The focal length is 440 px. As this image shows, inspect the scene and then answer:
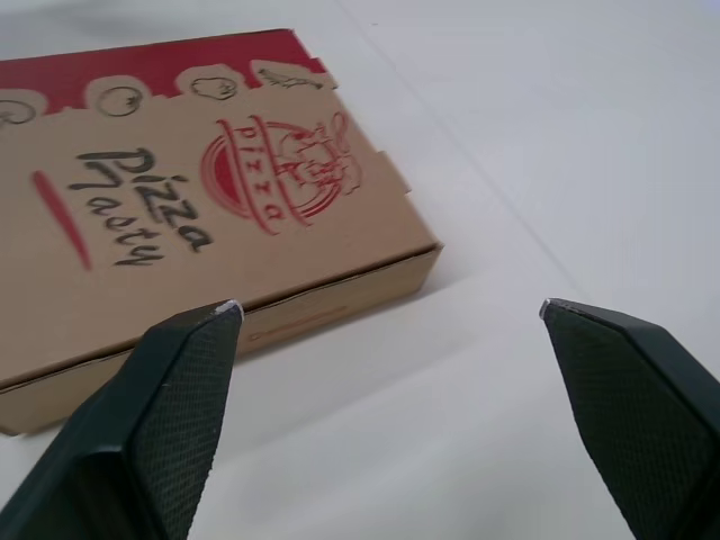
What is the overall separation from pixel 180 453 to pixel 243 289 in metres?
0.10

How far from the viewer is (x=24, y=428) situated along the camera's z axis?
16.7 centimetres

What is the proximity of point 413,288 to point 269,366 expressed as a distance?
8.1 cm

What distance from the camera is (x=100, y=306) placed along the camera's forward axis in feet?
0.51

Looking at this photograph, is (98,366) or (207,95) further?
(207,95)

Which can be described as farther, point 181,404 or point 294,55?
point 294,55

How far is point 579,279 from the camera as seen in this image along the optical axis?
0.26 m

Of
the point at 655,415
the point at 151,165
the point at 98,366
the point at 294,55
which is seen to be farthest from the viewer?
the point at 294,55

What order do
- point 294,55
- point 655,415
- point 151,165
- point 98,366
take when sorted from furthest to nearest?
point 294,55 → point 151,165 → point 98,366 → point 655,415

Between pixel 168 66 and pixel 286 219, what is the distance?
4.72 inches

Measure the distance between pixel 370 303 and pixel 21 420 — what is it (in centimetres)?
14.6

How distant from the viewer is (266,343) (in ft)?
0.67

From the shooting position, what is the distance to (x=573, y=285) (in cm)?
25.6

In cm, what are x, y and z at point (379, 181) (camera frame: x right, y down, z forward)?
(1.0, -4.3, 21.3)

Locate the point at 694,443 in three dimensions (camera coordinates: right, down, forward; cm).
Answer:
(4.5, 2.3, 5.8)

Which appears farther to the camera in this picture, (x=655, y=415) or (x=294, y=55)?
(x=294, y=55)

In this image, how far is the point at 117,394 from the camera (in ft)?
0.20

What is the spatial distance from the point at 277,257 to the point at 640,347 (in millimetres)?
135

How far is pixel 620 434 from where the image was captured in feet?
0.24

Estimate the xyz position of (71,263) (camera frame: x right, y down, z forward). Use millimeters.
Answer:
(-107, -3, 164)

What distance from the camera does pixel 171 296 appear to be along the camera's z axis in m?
0.16

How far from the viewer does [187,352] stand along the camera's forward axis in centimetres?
7.0

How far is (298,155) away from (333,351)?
9.6 centimetres
